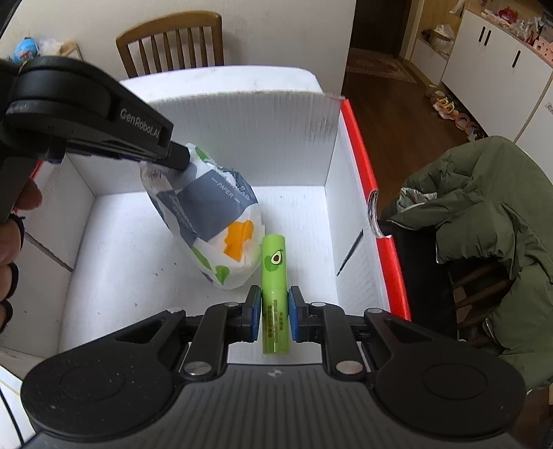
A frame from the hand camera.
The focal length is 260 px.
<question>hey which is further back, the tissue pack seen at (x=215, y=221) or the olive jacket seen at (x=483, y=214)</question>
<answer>The olive jacket</answer>
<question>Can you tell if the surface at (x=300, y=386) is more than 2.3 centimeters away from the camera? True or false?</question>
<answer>True</answer>
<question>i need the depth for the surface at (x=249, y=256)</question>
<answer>15.5 centimeters</answer>
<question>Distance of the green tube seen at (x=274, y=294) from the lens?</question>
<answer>13.4 centimeters</answer>
